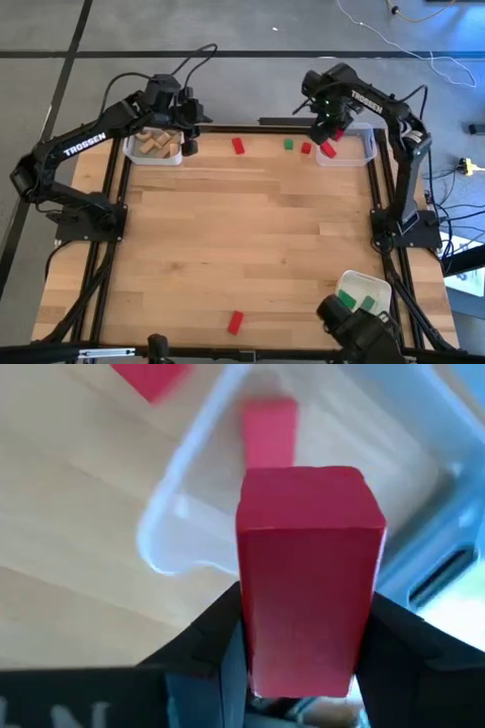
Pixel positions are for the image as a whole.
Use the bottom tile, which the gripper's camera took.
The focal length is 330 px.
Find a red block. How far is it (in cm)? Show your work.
Position in the image: (270, 427)
Opposite edges: (241, 433), (295, 433)
Size in pixels = 295 − 241 = 54 px
True size ≈ 3.1 cm
Distance from the camera = focal length × true size ÷ size in pixels = 330 × 3.1 ÷ 54 = 18.9 cm
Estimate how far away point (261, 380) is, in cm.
19.7
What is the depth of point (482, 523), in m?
0.268
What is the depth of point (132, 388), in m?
0.187
